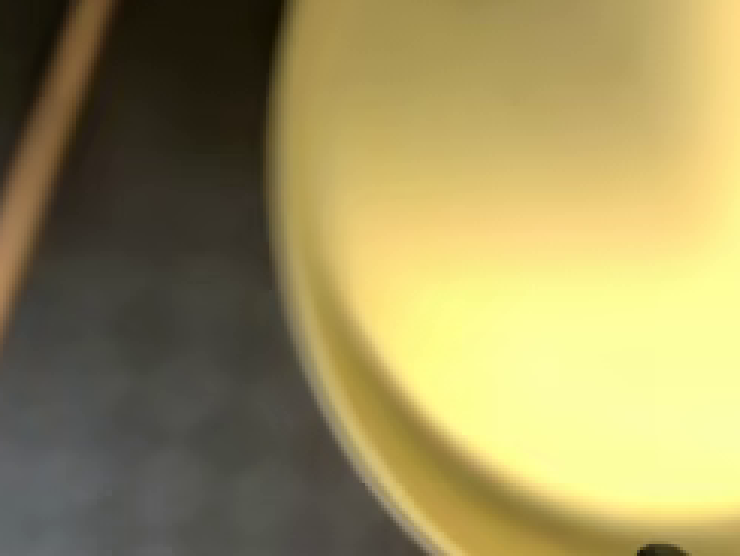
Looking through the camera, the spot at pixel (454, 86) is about 0.17 m away.
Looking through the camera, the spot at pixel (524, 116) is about 0.17 m away.
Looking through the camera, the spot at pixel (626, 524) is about 0.20 m away.
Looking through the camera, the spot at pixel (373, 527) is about 0.18 m away.
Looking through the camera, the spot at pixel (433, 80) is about 0.17 m away.
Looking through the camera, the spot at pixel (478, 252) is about 0.18 m away.
